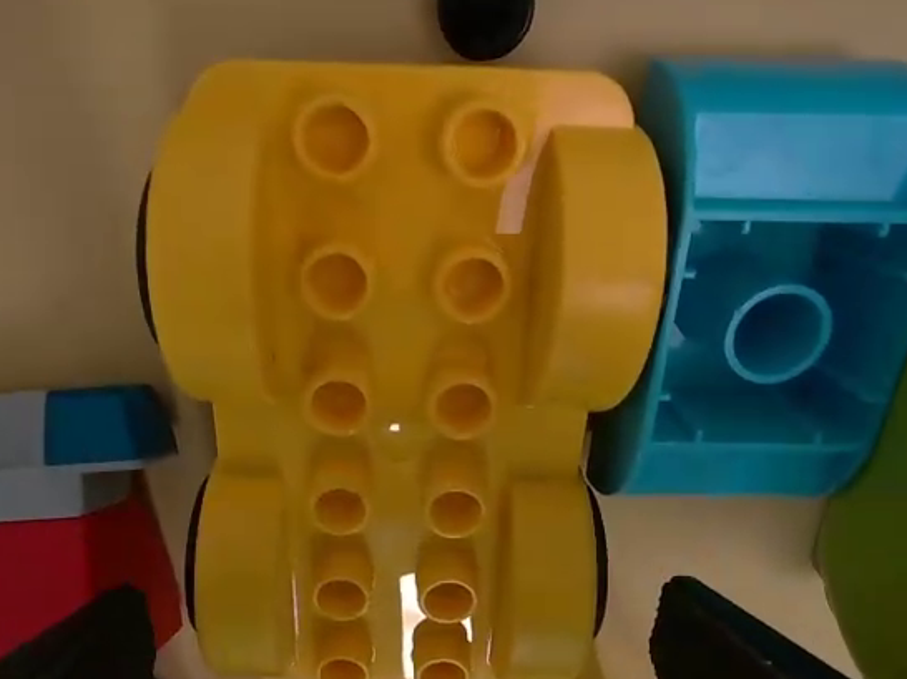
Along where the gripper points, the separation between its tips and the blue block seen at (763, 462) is 0.8 cm.
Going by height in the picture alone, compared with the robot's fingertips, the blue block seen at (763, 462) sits higher.
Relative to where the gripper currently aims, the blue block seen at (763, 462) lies 5.2 cm right and 2.2 cm up.
